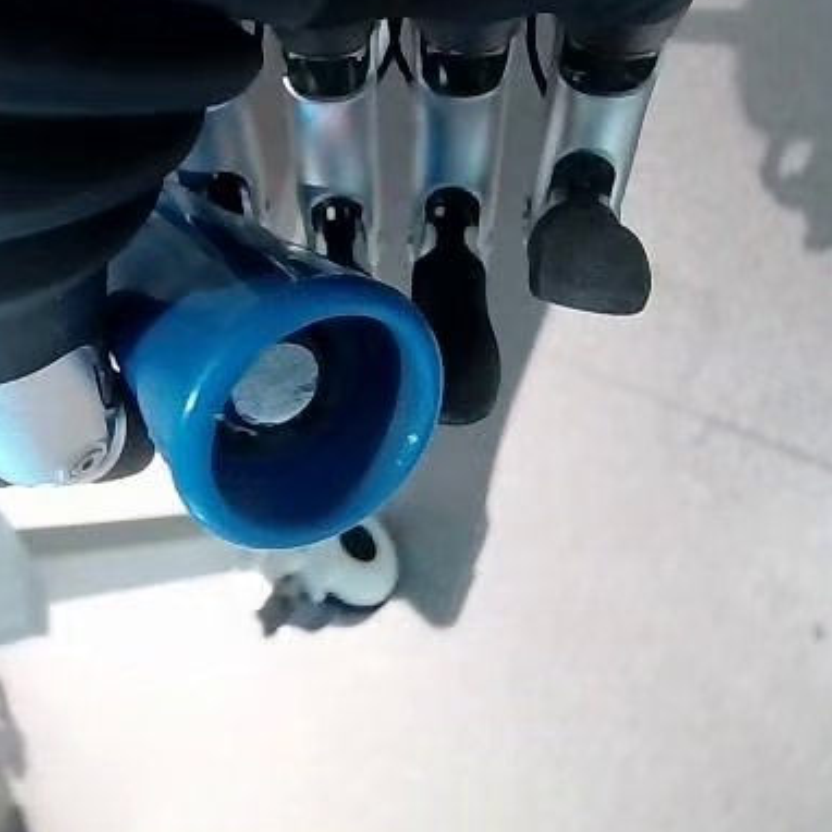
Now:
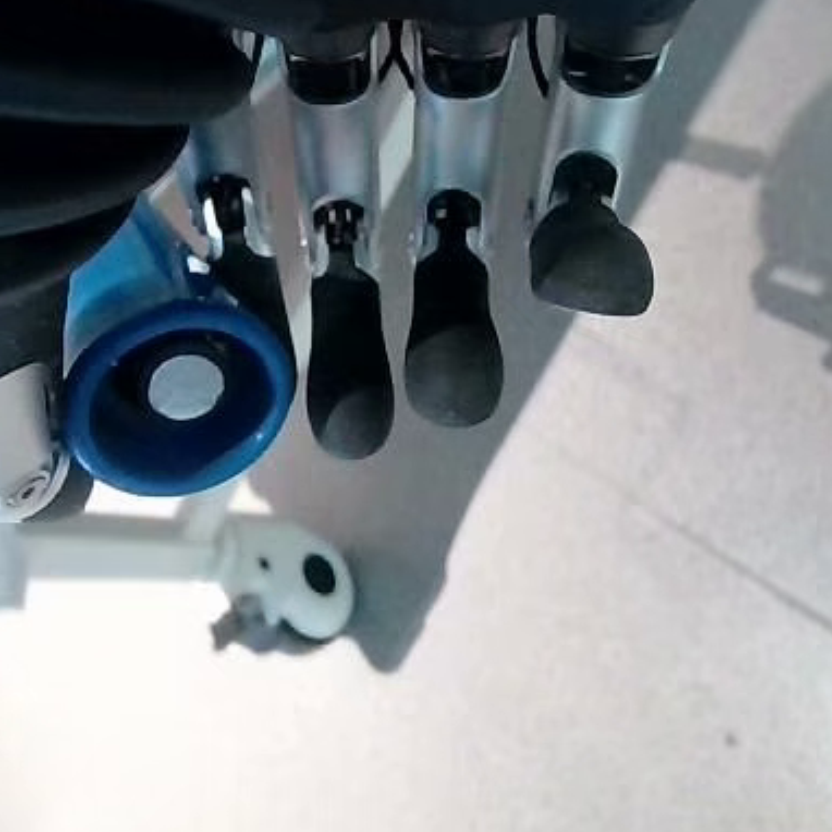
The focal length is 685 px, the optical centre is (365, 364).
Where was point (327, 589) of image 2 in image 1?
[369, 555]
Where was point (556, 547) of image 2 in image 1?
[599, 469]
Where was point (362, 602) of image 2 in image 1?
[407, 562]
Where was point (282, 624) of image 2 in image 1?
[328, 598]
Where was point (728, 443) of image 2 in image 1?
[765, 326]
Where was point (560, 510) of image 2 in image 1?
[597, 430]
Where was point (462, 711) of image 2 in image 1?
[530, 651]
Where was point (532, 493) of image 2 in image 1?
[563, 418]
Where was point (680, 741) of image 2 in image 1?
[765, 643]
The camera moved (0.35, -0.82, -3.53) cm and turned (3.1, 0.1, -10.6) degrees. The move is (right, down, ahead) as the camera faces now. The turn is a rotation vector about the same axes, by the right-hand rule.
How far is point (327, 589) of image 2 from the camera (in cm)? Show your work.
Same point in image 1: (369, 555)
Lens distortion: small
With the camera's turn undone = (369, 555) rotated by (-3.1, -0.1, 10.6) degrees = (329, 593)
Parallax in y = 593 - 589 = 4 px, too small to triangulate
Estimated depth ≈ 68.5 cm
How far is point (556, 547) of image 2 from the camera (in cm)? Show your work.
Same point in image 1: (599, 469)
Lens distortion: small
With the camera's turn undone = (599, 469) rotated by (-3.1, -0.1, 10.6) degrees = (573, 549)
Parallax in x = 573 - 556 = 17 px
Pixels from centre = 573 - 365 = 208 px
Depth = (focal length * move right - pixels from centre * move ahead) / parallax = (685 * 0.35 - 208 * (-3.53)) / 17 = (239.75 - (-734.24)) / 17 = 973.99 / 17 = 57.3 cm
